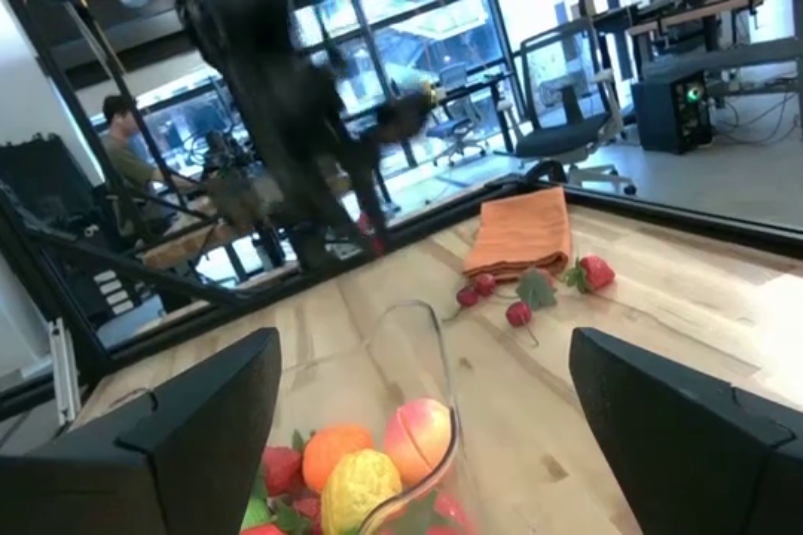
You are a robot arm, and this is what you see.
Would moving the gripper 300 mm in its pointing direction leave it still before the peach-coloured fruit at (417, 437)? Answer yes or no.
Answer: no
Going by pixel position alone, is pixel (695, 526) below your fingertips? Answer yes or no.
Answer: Yes.
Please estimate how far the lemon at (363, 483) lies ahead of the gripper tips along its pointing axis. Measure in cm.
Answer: 11.5 cm in the pointing direction.
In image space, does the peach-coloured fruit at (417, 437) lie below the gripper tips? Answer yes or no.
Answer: Yes.
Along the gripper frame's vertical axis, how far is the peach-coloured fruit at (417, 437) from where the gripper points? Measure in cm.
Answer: It's 14.8 cm down.
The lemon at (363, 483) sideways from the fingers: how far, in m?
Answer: It's 0.028 m left.
